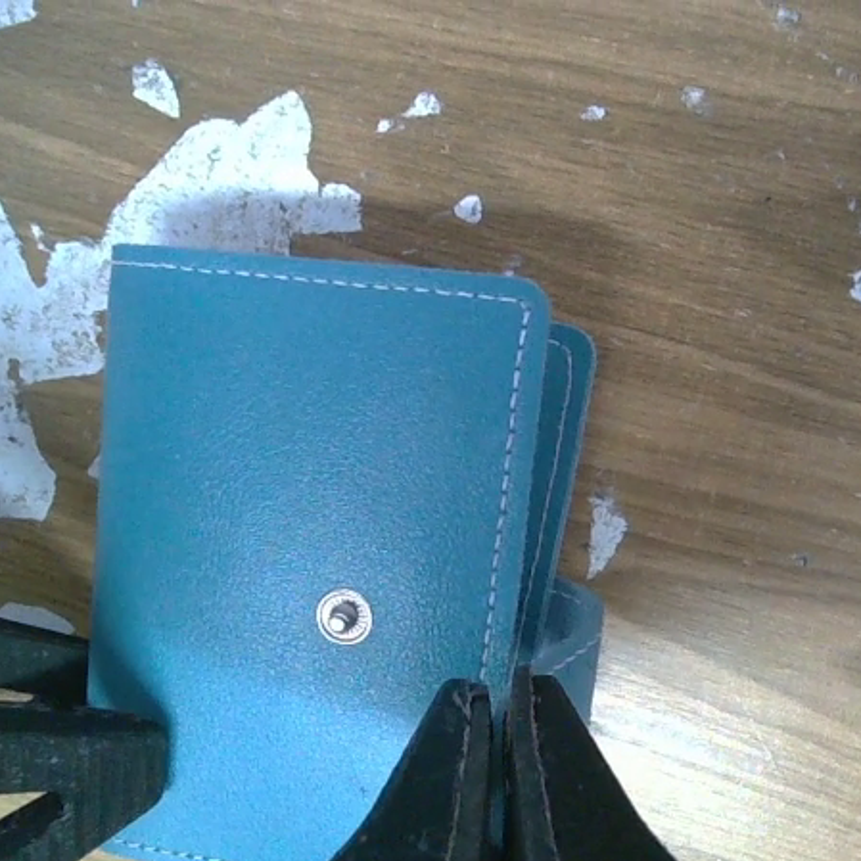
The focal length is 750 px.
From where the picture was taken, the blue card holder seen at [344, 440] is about 11 centimeters away.
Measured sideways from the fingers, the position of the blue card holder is 2 centimeters to the left.
